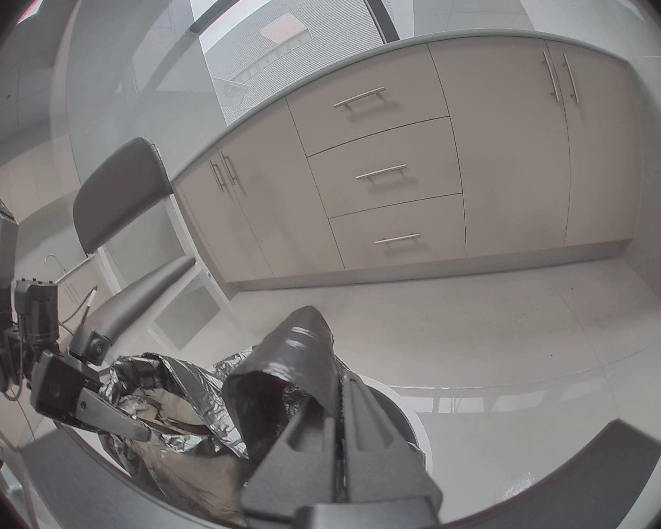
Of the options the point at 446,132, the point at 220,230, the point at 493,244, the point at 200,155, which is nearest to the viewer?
the point at 446,132

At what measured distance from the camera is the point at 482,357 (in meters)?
0.40

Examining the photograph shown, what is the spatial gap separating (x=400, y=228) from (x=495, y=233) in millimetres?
316

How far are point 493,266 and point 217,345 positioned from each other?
3.934ft

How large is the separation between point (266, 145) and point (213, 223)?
20.31 inches

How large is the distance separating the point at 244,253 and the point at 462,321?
3.157ft

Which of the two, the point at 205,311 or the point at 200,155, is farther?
the point at 205,311

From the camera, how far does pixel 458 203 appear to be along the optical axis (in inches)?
20.62

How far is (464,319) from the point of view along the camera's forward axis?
524 mm

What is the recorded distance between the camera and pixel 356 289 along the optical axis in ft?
2.84

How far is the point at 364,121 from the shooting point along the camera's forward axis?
498 millimetres

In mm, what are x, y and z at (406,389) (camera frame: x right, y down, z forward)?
(183, 302, 418)

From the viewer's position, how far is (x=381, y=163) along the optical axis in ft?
1.80

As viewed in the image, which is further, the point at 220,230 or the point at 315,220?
the point at 220,230

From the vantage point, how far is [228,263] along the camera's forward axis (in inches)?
41.30

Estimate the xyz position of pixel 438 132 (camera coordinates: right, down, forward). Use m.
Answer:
(0.291, -0.362, 0.446)

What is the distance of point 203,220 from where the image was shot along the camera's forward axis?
94.8 cm

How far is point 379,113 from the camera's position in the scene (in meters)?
0.47

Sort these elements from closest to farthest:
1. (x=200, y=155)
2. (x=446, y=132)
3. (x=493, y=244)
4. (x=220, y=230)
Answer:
(x=446, y=132)
(x=493, y=244)
(x=200, y=155)
(x=220, y=230)

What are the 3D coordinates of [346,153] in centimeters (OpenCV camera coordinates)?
(4.9, -33.9, 56.6)

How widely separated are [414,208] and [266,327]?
747mm

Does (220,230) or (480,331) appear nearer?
(480,331)

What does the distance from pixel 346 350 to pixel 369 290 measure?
0.31 m
